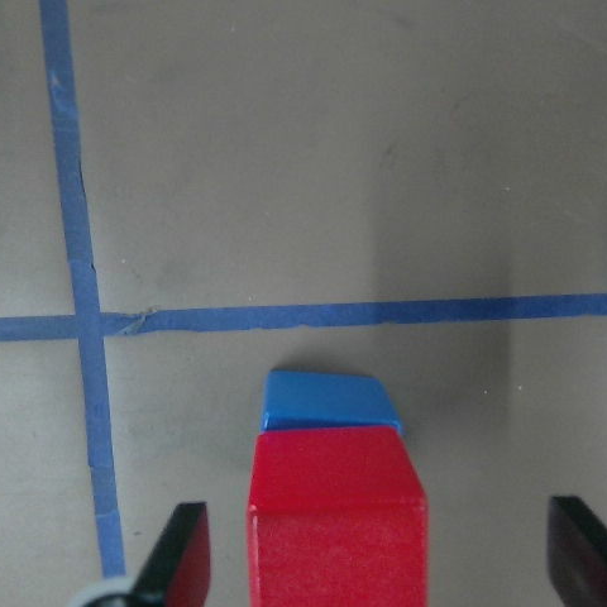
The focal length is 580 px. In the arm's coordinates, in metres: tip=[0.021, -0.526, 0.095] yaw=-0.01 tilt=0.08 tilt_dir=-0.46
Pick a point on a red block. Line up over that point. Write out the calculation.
Red block: at (338, 502)
Spot straight below the gripper: (375, 519)
Error right in the image ≈ -0.010 m
Error up in the image ≈ 0.005 m
Image right, in the arm's axes = (cos(yaw), sin(yaw)) = (cos(-0.01), sin(-0.01)) = (1.000, -0.010)
Image up, in the arm's axes = (-sin(yaw), cos(yaw)) = (0.010, 1.000)
Move = error right × image right + error up × image up = -0.010 × (1.000, -0.010) + 0.005 × (0.010, 1.000) = (-0.010, 0.005) m
Target = tip + move = (0.021, -0.526) + (-0.010, 0.005) = (0.011, -0.521) m
Length of the move = √((-0.010)² + 0.005²) = 0.011 m
Already lined up (within 0.02 m)? 0.011 < 0.02, so yes
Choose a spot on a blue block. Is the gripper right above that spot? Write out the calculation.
Blue block: at (299, 398)
Spot straight below the gripper: (375, 519)
Error right in the image ≈ -0.019 m
Error up in the image ≈ 0.016 m
Image right, in the arm's axes = (cos(yaw), sin(yaw)) = (cos(-0.01), sin(-0.01)) = (1.000, -0.010)
Image up, in the arm's axes = (-sin(yaw), cos(yaw)) = (0.010, 1.000)
Move = error right × image right + error up × image up = -0.019 × (1.000, -0.010) + 0.016 × (0.010, 1.000) = (-0.019, 0.016) m
Target = tip + move = (0.021, -0.526) + (-0.019, 0.016) = (0.002, -0.510) m
Length of the move = √((-0.019)² + 0.016²) = 0.025 m
Lined up (within 0.02 m)? 0.025 ≥ 0.02, so no
